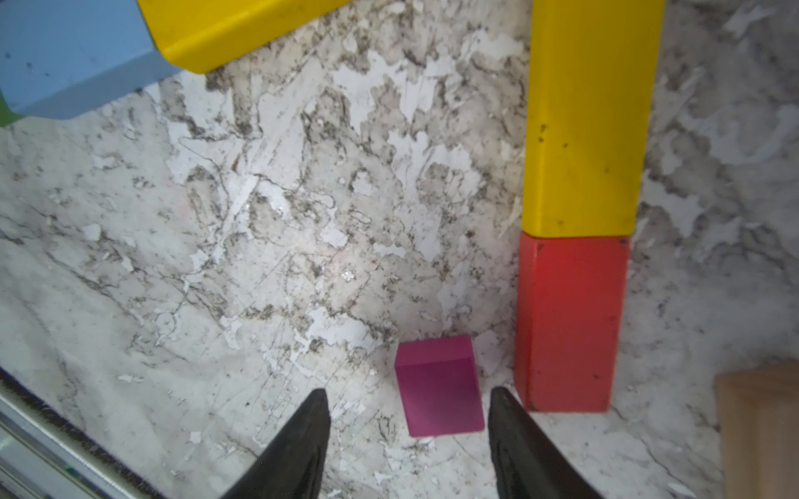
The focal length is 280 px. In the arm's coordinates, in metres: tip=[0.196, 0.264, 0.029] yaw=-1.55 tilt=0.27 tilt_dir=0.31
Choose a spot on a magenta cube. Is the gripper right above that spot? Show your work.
Magenta cube: pixel (438, 388)
Going straight down, the gripper lands at: (405, 385)
Offset right in the image ≈ 0.013 m
Offset up in the image ≈ 0.000 m
Image right, in the arm's axes = (cos(yaw), sin(yaw)) = (cos(-1.55), sin(-1.55)) = (0.021, -1.000)
Image up, in the arm's axes = (-sin(yaw), cos(yaw)) = (1.000, 0.021)
Move = offset right × image right + offset up × image up = 0.013 × (0.021, -1.000) + 0.000 × (1.000, 0.021) = (0.000, -0.013) m
New position = tip + move = (0.196, 0.264) + (0.000, -0.013) = (0.196, 0.251) m
Distance to move = √(0.000² + (-0.013)²) = 0.013 m
Lined up (within 0.02 m)? 0.013 < 0.02, so yes
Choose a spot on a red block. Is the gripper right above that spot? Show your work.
Red block: pixel (571, 319)
Going straight down, the gripper lands at: (405, 385)
Offset right in the image ≈ 0.056 m
Offset up in the image ≈ 0.029 m
Image right, in the arm's axes = (cos(yaw), sin(yaw)) = (cos(-1.55), sin(-1.55)) = (0.021, -1.000)
Image up, in the arm's axes = (-sin(yaw), cos(yaw)) = (1.000, 0.021)
Move = offset right × image right + offset up × image up = 0.056 × (0.021, -1.000) + 0.029 × (1.000, 0.021) = (0.030, -0.055) m
New position = tip + move = (0.196, 0.264) + (0.030, -0.055) = (0.226, 0.209) m
Distance to move = √(0.030² + (-0.055)²) = 0.063 m
Lined up (within 0.02 m)? 0.063 ≥ 0.02, so no
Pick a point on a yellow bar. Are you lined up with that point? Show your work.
Yellow bar: pixel (588, 116)
Going straight down, the gripper lands at: (405, 385)
Offset right in the image ≈ 0.052 m
Offset up in the image ≈ 0.087 m
Image right, in the arm's axes = (cos(yaw), sin(yaw)) = (cos(-1.55), sin(-1.55)) = (0.021, -1.000)
Image up, in the arm's axes = (-sin(yaw), cos(yaw)) = (1.000, 0.021)
Move = offset right × image right + offset up × image up = 0.052 × (0.021, -1.000) + 0.087 × (1.000, 0.021) = (0.088, -0.050) m
New position = tip + move = (0.196, 0.264) + (0.088, -0.050) = (0.284, 0.214) m
Distance to move = √(0.088² + (-0.050)²) = 0.101 m
Lined up (within 0.02 m)? 0.101 ≥ 0.02, so no
